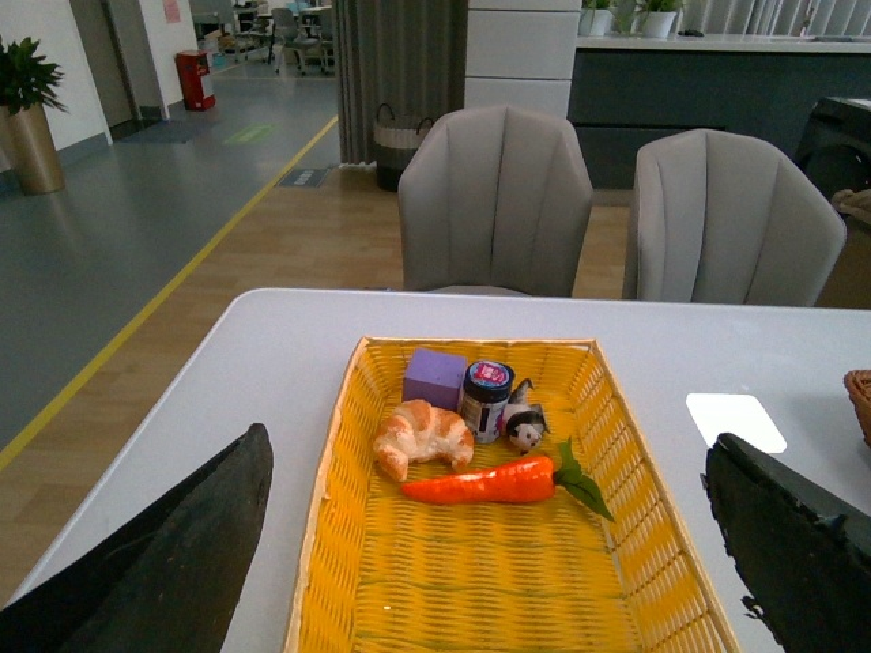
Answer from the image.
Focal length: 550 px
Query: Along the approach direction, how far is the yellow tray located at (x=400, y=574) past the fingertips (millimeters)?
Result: Roughly 206 mm.
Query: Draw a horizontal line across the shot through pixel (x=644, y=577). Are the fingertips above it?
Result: Yes.
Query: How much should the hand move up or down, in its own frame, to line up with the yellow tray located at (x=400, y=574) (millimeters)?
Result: 319 mm down.
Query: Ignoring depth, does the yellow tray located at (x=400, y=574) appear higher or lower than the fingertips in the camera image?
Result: Lower.
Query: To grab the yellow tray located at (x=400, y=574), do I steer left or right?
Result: Left!
